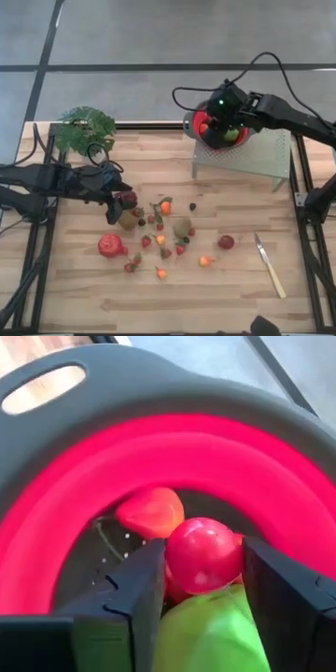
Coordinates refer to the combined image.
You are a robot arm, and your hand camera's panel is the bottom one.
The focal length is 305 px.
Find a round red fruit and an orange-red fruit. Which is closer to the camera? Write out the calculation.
Round red fruit: at (201, 546), depth ≈ 9.7 cm
Orange-red fruit: at (151, 510), depth ≈ 16.1 cm
Depths: 9.7 < 16.1
Closer to the camera: round red fruit
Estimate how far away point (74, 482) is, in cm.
13.5
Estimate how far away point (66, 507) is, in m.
0.139
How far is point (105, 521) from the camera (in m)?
0.163
